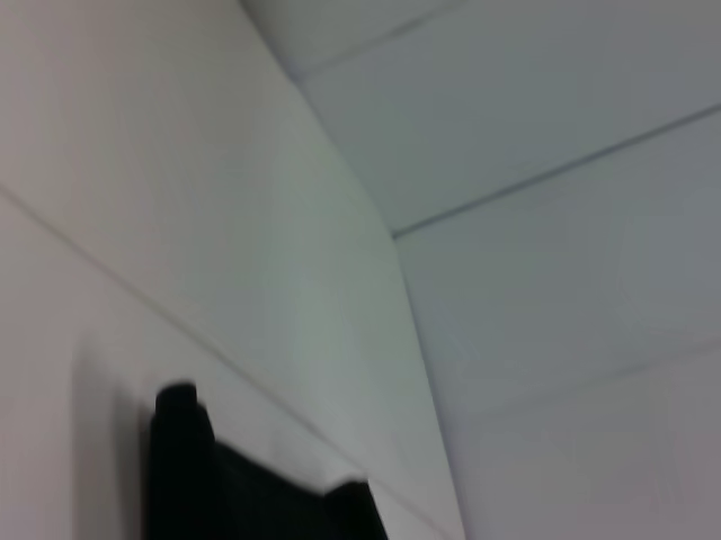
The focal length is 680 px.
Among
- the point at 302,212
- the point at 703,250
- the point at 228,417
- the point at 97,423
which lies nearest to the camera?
the point at 97,423

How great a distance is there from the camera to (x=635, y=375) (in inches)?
38.39

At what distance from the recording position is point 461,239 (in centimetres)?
122.0

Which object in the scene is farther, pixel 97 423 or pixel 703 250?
pixel 703 250

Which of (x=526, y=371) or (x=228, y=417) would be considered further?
(x=526, y=371)

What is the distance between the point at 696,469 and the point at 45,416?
83.9 centimetres

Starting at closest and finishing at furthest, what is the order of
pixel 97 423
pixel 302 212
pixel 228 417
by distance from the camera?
pixel 97 423, pixel 228 417, pixel 302 212

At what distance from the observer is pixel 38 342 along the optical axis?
30.9 cm

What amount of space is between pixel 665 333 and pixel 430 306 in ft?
1.20

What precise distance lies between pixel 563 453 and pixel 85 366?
78.3 cm

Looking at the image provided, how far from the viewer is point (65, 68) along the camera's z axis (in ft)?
1.38

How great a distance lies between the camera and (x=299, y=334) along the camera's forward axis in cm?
62.2

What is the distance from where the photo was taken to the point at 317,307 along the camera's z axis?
702 millimetres

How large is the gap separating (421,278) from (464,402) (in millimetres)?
248

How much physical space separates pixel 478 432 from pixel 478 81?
528mm

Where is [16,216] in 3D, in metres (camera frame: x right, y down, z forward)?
(-0.159, -0.027, 0.328)

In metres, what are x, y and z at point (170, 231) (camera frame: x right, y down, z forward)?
(-0.123, -0.029, 0.464)

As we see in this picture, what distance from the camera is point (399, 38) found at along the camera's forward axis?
962mm

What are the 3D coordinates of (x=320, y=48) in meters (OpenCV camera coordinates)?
(-0.045, -0.311, 0.950)

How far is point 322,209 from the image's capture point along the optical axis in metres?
0.87

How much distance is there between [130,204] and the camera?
1.409 ft

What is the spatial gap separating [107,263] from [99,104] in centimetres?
12.1
